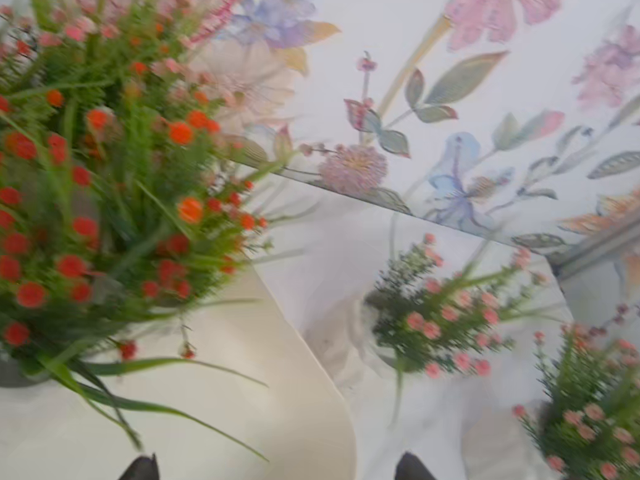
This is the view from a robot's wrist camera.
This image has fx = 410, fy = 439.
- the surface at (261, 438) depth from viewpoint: 13.0in.
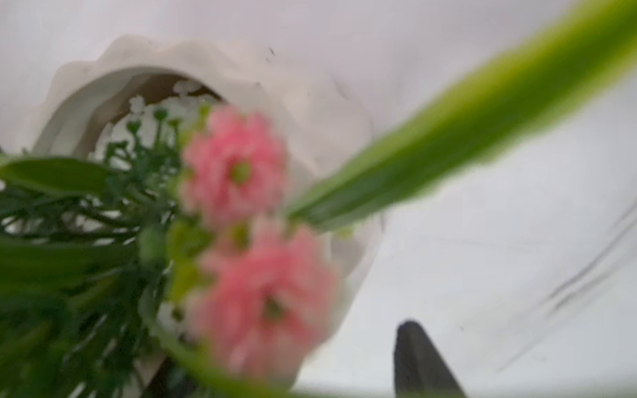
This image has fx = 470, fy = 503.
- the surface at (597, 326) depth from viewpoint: 6.2in.
